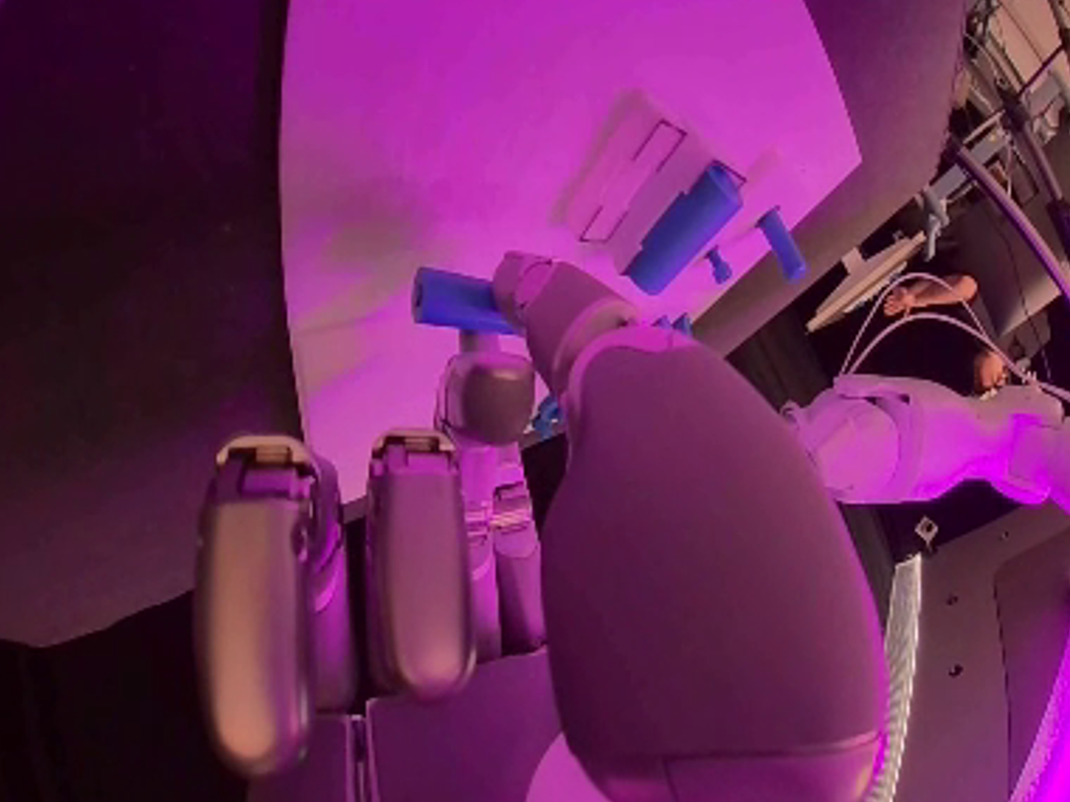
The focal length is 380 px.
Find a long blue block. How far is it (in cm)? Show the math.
Location: (688, 226)
Opposite edges: (664, 208), (706, 250)
Size in the image = √((706 − 664)² + (250 − 208)²) = 59 px
Actual size ≈ 2.6 cm
Depth = focal length × actual size ÷ size in the image = 380 × 2.6 ÷ 59 = 16.7 cm
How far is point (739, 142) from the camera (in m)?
0.158
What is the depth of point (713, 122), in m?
0.140
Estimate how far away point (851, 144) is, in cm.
20.7
